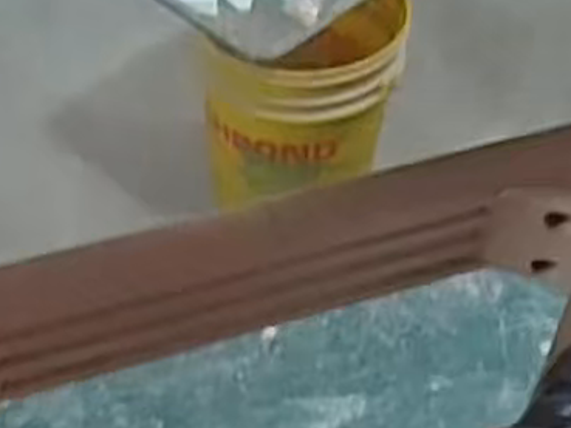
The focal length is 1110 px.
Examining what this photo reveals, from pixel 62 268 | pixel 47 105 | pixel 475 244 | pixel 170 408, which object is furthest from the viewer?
pixel 47 105

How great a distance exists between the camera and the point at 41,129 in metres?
2.140

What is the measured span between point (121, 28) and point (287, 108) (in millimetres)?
638

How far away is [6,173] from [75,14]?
33.7 cm

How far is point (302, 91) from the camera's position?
1638mm

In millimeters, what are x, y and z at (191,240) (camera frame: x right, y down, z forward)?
(-30, 8, 349)

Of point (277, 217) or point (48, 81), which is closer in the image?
point (277, 217)

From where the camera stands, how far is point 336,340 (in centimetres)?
83.1

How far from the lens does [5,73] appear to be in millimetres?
2133

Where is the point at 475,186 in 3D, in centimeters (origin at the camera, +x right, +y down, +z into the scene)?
(6.3, -0.9, 36.9)

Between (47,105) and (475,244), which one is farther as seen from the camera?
(47,105)

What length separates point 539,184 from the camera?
0.372m

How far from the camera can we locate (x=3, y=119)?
2127mm

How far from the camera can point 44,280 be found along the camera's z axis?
331 millimetres

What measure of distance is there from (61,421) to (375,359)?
0.232 metres

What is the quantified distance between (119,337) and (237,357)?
457mm

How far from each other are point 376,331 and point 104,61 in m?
1.436

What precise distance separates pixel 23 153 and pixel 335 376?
1449mm

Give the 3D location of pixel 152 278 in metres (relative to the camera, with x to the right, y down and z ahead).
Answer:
(-0.042, 0.021, 0.350)

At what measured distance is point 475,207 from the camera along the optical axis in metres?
0.377

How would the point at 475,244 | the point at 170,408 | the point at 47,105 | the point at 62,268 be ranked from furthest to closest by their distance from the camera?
the point at 47,105, the point at 170,408, the point at 475,244, the point at 62,268

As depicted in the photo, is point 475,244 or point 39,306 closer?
point 39,306

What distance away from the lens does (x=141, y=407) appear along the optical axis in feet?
2.566
